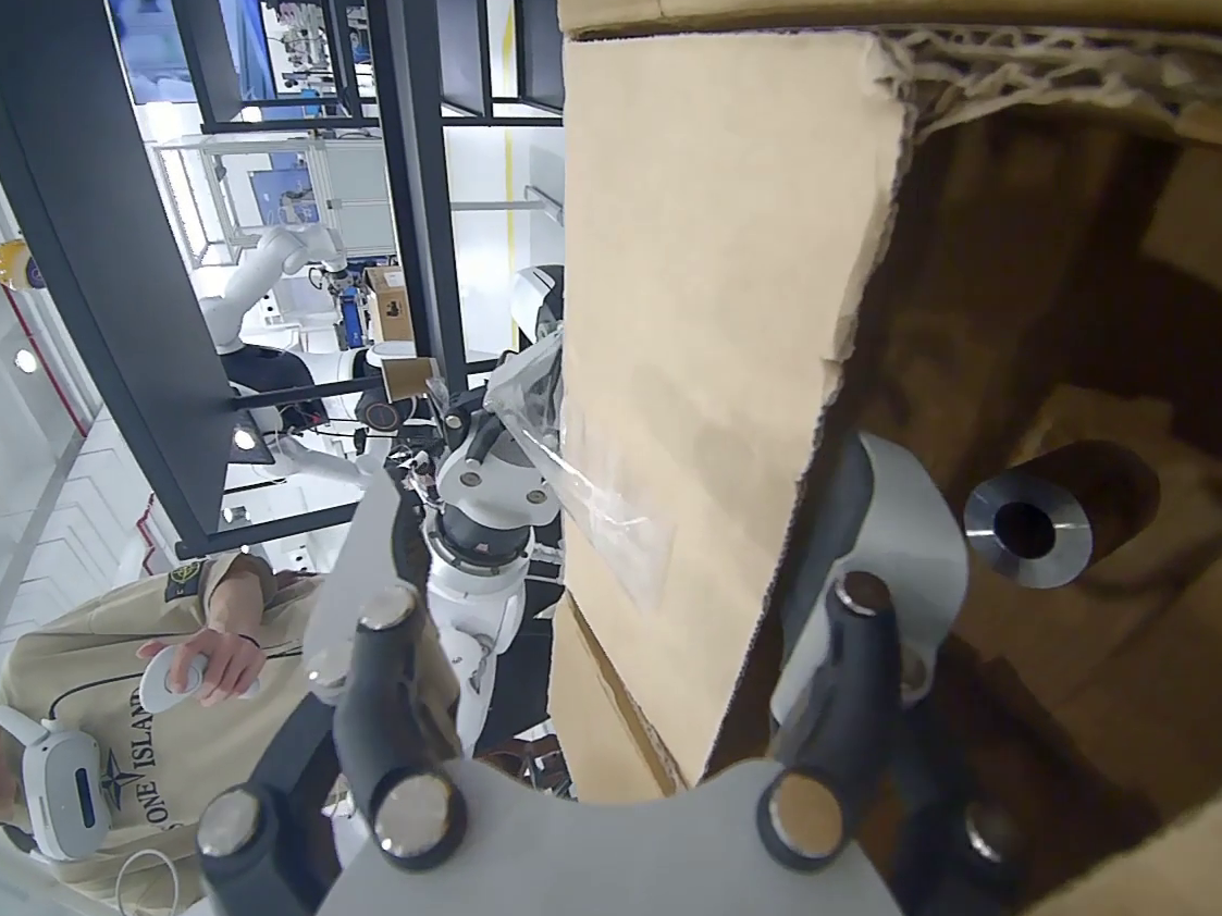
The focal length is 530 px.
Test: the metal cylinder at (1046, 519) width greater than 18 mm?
yes
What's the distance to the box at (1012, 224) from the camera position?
Roughly 183 mm from the viewpoint.
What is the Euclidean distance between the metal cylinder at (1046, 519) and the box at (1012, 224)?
Around 106 mm.
